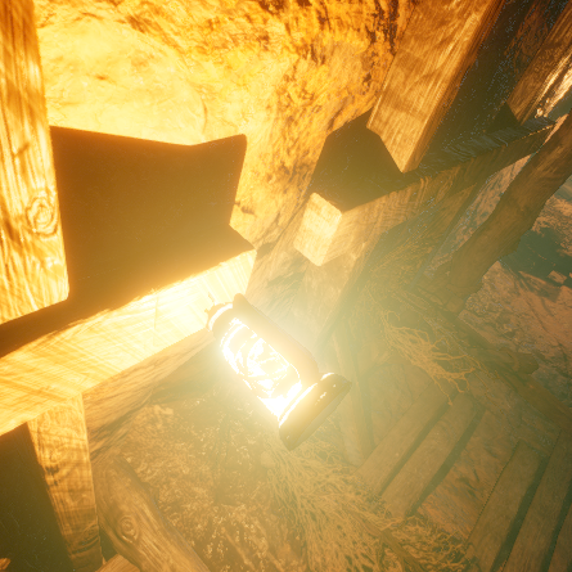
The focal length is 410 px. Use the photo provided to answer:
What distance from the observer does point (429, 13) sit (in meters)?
1.63

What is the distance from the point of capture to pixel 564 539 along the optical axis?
349 cm

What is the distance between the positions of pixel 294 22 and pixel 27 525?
104 inches

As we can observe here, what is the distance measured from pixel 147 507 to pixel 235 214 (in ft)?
6.47

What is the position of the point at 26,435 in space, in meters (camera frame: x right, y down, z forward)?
(-0.73, 0.42, 1.15)

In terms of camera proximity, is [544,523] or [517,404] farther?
[517,404]

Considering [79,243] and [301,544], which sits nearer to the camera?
[79,243]

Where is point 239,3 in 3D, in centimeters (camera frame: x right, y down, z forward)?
(-13, -78, 116)

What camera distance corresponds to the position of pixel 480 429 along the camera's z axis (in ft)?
14.7

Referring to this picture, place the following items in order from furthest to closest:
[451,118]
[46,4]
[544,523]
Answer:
[544,523] → [451,118] → [46,4]

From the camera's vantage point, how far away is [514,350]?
561 cm

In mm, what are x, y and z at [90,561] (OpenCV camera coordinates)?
(-1102, 1550, 2277)

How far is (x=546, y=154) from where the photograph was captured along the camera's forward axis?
3584 millimetres

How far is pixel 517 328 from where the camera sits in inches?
233

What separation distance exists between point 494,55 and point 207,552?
410 centimetres

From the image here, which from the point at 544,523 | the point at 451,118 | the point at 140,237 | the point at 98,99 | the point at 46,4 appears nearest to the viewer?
the point at 46,4

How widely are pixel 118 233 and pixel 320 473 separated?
223 cm

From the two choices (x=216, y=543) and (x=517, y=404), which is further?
(x=517, y=404)

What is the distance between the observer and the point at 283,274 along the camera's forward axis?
9.35ft

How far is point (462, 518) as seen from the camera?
360cm

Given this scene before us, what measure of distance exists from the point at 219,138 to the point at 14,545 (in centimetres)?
201

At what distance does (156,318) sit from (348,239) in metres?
0.97

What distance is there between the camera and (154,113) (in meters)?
1.18
